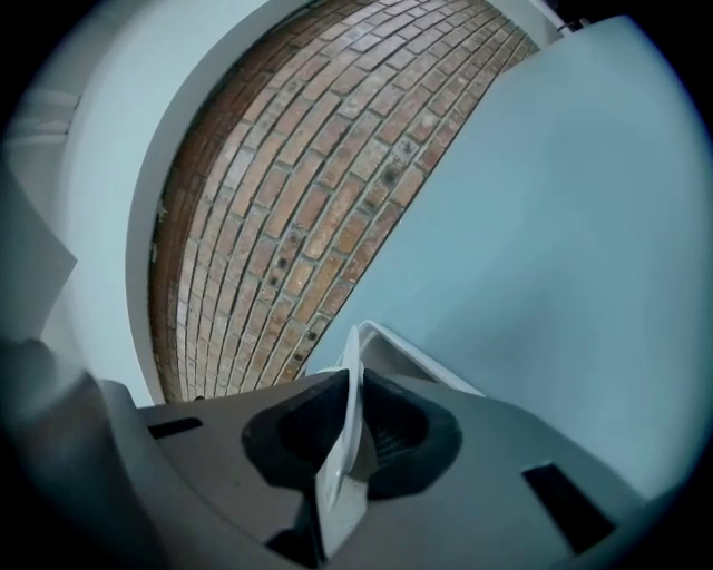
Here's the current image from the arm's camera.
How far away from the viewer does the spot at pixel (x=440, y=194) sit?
about 0.279m
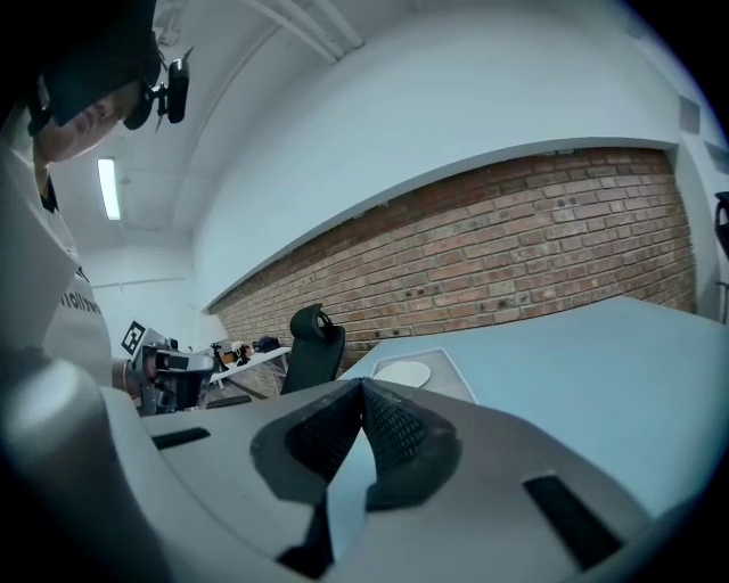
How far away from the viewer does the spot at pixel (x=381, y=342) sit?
about 0.865m
